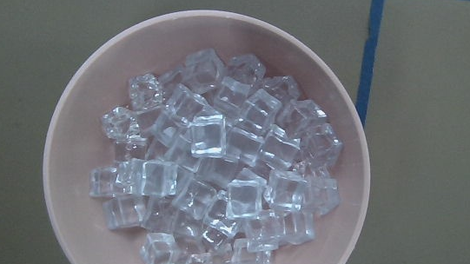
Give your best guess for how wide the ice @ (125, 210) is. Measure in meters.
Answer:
0.029 m or so.
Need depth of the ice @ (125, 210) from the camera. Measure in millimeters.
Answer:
Close to 296 mm.
